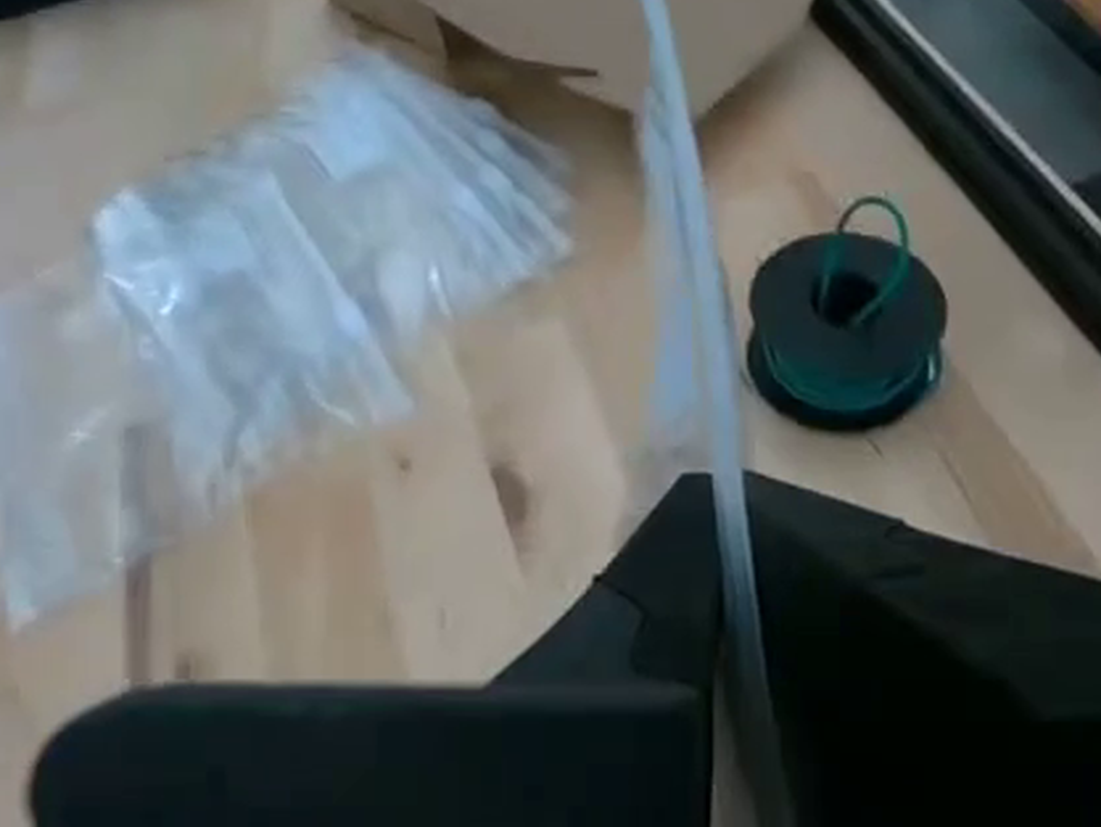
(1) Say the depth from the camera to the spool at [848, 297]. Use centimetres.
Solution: The camera is 30.6 centimetres from the spool at [848, 297].
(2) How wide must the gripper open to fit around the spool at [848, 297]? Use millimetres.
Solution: Maybe 74 millimetres.
